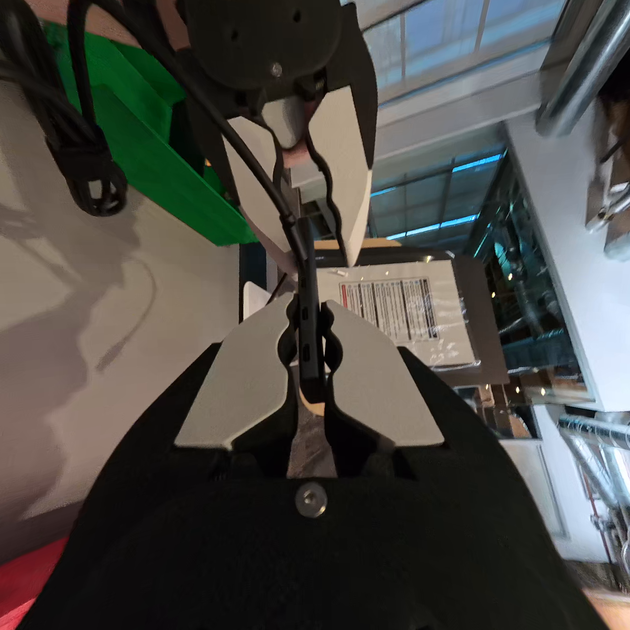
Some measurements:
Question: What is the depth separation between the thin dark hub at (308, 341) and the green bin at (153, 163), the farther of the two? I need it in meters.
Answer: approx. 0.20 metres

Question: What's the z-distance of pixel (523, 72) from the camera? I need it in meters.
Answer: approx. 2.67 metres

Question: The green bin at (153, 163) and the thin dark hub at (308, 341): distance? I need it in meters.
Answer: approx. 0.33 metres

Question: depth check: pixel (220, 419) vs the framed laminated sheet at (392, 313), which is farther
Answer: the framed laminated sheet at (392, 313)

